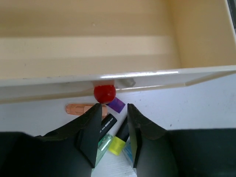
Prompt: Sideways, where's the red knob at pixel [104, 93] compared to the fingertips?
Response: Left 0.006 meters.

